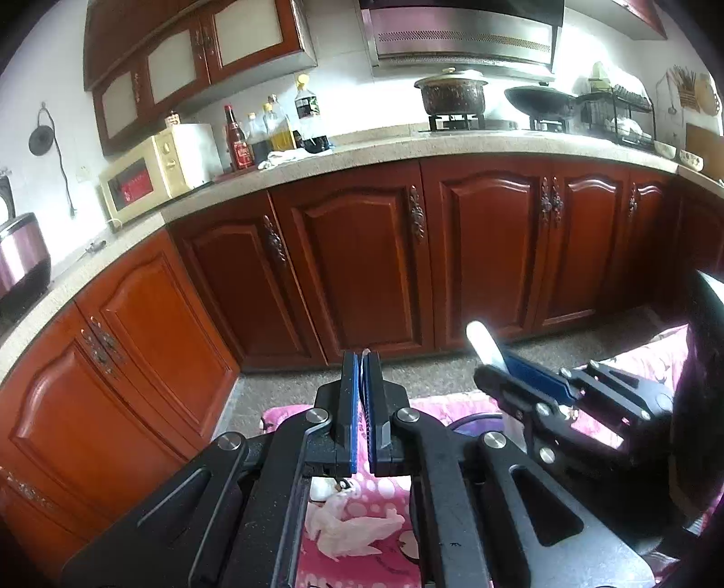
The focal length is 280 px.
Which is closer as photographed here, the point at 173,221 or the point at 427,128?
the point at 173,221

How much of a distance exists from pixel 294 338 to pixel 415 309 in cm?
43.6

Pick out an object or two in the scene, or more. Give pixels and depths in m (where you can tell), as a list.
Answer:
- stone counter [407, 149]: 0.603 m
- pink penguin-print cloth [353, 568]

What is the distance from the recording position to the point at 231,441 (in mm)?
66

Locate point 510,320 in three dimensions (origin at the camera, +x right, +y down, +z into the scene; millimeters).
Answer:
(557, 90, 909)

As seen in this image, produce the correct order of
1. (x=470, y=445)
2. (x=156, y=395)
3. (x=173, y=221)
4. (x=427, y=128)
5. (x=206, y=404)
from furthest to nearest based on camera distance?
(x=427, y=128) > (x=206, y=404) > (x=173, y=221) > (x=156, y=395) > (x=470, y=445)

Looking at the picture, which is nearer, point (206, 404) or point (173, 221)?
point (173, 221)

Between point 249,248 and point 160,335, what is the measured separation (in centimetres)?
38.9

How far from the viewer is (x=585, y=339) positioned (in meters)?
0.908

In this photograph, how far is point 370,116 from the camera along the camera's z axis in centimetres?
103.0

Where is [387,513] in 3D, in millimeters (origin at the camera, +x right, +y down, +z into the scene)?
(29, 215, 214)

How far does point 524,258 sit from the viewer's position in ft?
2.510

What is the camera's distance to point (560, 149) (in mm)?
545

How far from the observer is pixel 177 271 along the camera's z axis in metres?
0.782

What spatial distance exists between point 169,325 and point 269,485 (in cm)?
88.7

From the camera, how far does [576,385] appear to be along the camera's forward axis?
0.120 m

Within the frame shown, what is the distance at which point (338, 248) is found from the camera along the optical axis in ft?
2.568

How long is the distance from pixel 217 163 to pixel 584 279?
5.266 feet
